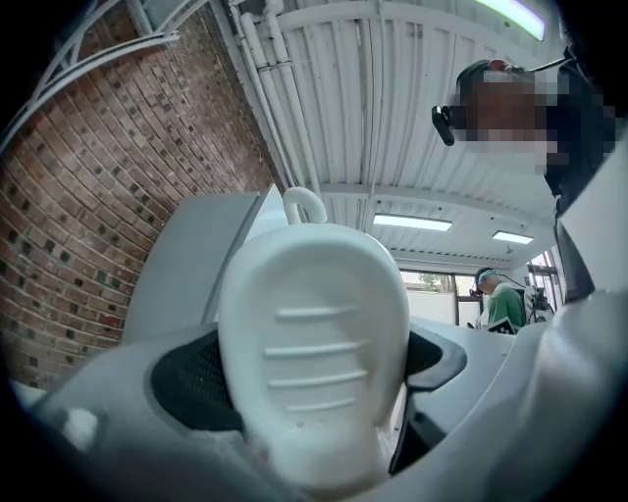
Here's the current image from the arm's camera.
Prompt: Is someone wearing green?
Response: Yes, a person in the background is wearing green.

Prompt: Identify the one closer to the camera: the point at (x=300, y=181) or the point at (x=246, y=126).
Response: The point at (x=246, y=126)

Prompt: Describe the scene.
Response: A fisheye view looks up past a white, ridged object with a loop at its top, inside a room with a ribbed white ceiling and bright light panels. A patterned wall rises on the left, and a person with a blurred face leans in at the upper right. Another person wearing green is in the background.

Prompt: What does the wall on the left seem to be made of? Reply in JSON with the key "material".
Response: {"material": "brick"}

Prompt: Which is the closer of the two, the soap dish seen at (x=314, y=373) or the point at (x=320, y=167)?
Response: The soap dish seen at (x=314, y=373)

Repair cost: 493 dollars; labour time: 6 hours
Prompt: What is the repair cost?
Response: The repair cost is 493 dollars.

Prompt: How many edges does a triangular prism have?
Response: A triangular prism has nine edges.

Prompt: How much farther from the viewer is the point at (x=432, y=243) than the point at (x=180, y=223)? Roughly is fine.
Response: Approximately 2.1 m

